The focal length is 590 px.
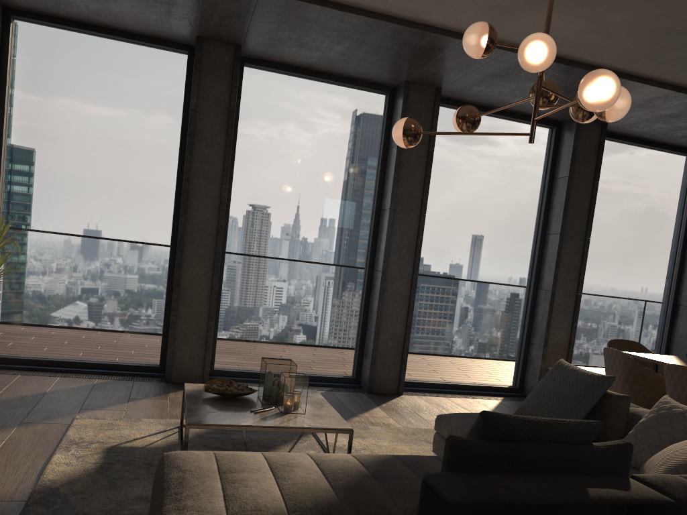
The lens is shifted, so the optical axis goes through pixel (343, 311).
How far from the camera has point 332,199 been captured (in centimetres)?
581

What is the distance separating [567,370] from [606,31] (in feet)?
7.84

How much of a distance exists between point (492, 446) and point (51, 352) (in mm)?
4459

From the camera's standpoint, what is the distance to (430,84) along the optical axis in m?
5.61

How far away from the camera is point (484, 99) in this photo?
231 inches

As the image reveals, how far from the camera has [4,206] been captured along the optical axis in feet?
16.6

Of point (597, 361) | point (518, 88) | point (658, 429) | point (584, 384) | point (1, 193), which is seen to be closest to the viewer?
point (658, 429)

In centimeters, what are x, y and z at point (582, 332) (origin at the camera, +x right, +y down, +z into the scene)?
(273, 24, 677)

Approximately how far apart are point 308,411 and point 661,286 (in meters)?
5.27

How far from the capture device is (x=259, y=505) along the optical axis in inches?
82.5

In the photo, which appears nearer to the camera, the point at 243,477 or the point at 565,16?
the point at 243,477

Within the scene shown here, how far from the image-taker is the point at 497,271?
6.39 m

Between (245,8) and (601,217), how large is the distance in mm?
4457

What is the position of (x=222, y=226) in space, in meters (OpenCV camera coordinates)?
(-1.08, -0.76, 5.26)

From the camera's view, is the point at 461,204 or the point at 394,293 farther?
the point at 461,204

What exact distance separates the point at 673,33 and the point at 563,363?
2387 millimetres

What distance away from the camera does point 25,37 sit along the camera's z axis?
4947 millimetres

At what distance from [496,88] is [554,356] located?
9.32 feet

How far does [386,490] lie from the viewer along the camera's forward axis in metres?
2.37

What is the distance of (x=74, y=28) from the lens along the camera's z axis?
16.4 feet

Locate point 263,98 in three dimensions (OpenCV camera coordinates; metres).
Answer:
(-0.74, -1.99, 5.53)

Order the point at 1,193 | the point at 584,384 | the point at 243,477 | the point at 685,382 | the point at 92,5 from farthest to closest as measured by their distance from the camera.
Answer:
the point at 1,193, the point at 92,5, the point at 685,382, the point at 584,384, the point at 243,477

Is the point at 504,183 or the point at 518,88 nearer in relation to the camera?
the point at 518,88
